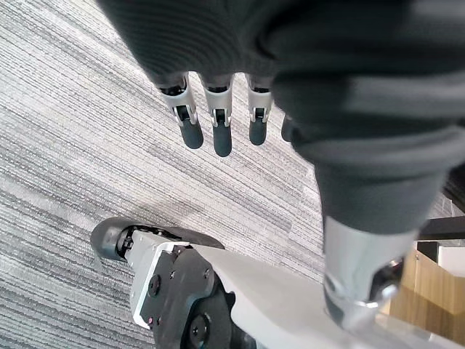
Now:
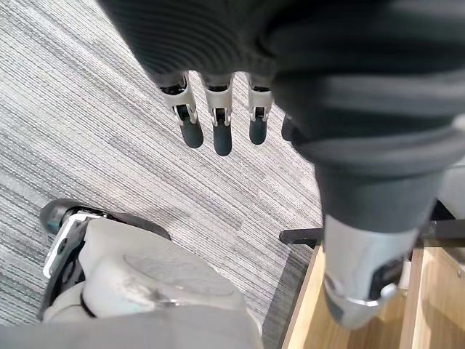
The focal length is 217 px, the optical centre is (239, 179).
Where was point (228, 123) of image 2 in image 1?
on the gripper
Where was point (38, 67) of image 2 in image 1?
[62, 74]
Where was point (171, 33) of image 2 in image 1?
on the gripper
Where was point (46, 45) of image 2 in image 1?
[67, 49]
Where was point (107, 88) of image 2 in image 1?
[137, 91]
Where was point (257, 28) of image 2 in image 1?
on the gripper
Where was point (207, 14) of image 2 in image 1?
on the gripper
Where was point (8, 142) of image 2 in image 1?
[42, 161]
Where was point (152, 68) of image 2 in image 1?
on the gripper
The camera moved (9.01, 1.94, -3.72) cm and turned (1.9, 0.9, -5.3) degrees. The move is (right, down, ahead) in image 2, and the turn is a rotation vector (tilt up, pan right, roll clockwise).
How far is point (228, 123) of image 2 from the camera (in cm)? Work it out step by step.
Match in image 1: it moves with the camera, so can't triangulate
Depth by eye ≈ 15.0 cm
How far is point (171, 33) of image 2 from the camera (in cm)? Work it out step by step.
Match in image 1: it moves with the camera, so can't triangulate
Depth by eye ≈ 6.0 cm
